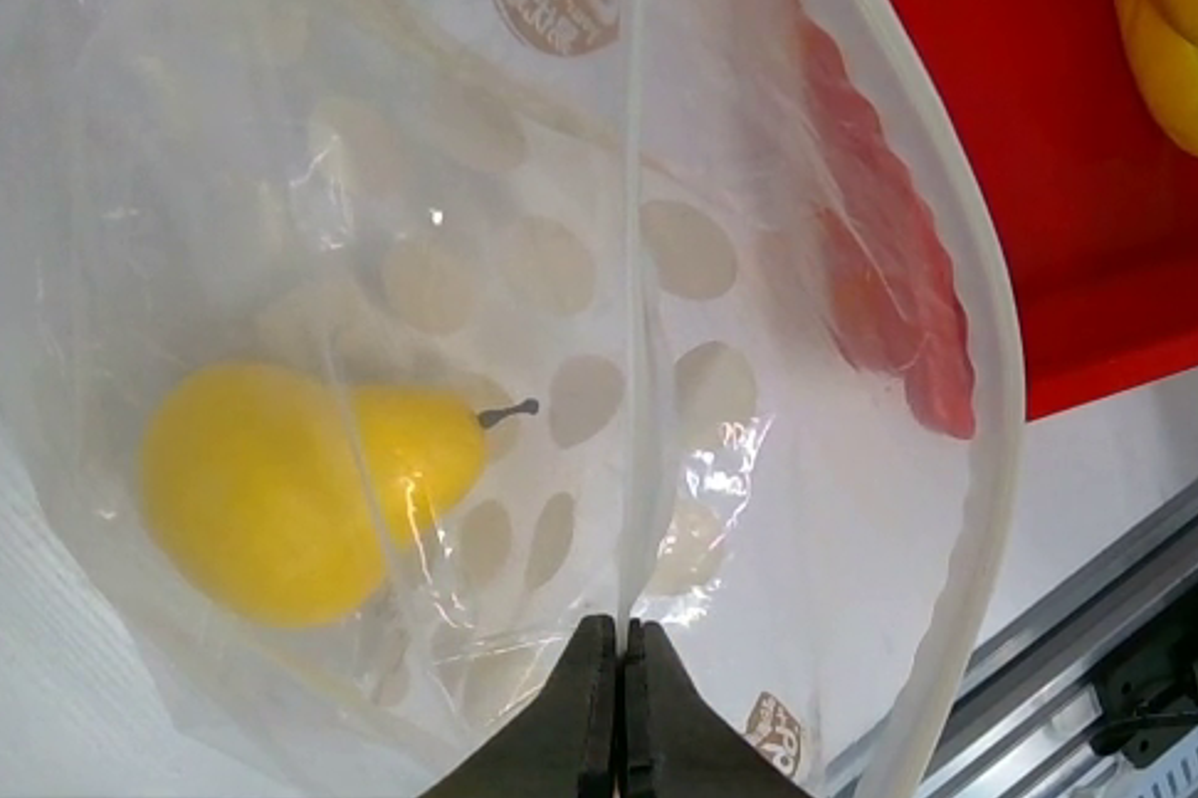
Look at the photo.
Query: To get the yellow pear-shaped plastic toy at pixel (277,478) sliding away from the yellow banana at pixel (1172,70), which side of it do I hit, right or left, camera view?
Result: right
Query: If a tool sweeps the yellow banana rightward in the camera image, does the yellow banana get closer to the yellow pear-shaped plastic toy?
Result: no
